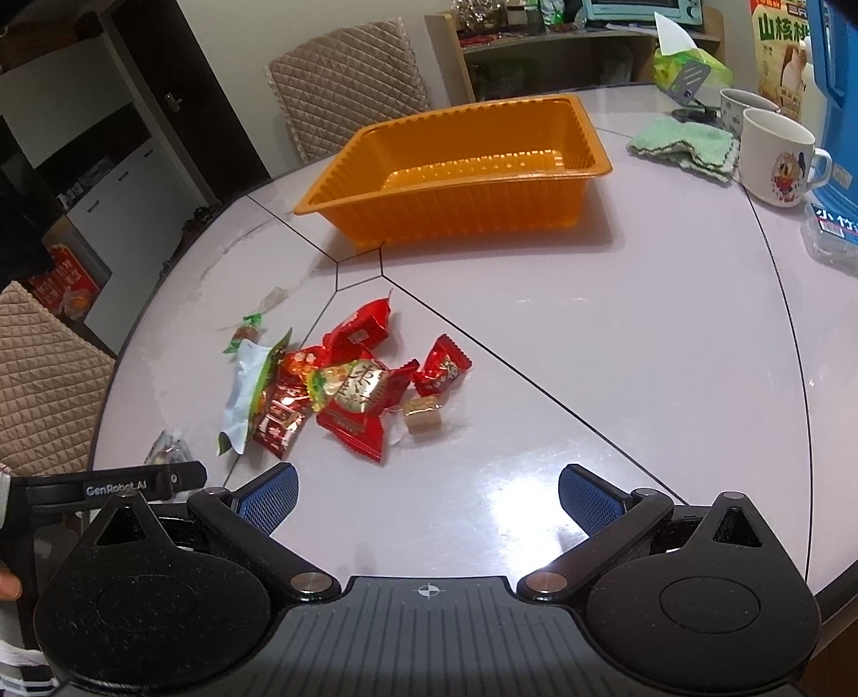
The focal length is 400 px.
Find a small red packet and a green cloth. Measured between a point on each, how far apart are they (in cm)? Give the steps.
Small red packet: at (448, 361), depth ≈ 24.8 cm
Green cloth: at (701, 148), depth ≈ 31.1 cm
Difference across the image ≈ 37.0 cm
Depth difference = 31.1 - 24.8 = 6.3 cm
Distance = sqrt(difference across the image^2 + depth difference^2) = sqrt(37.0^2 + 6.3^2) = 37.5 cm
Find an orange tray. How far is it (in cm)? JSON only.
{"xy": [427, 197], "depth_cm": 31.2}
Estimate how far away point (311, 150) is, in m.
1.09
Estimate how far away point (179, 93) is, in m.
2.04
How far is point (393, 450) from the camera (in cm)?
24.6
